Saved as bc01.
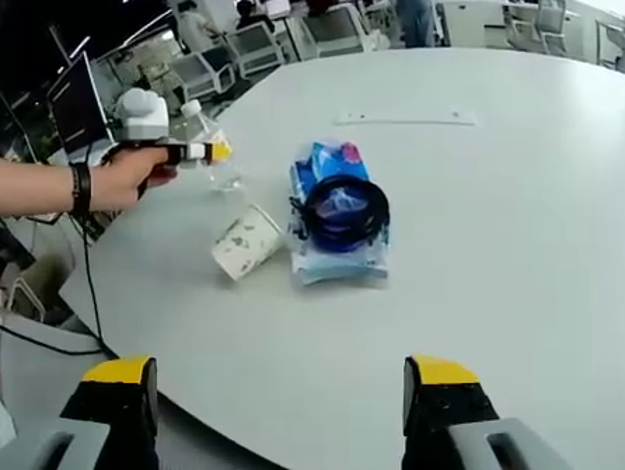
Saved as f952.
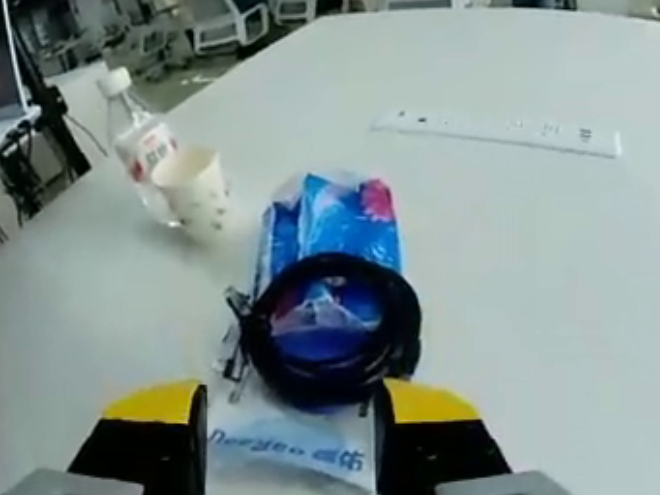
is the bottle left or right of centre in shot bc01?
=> left
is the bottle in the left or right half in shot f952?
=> left
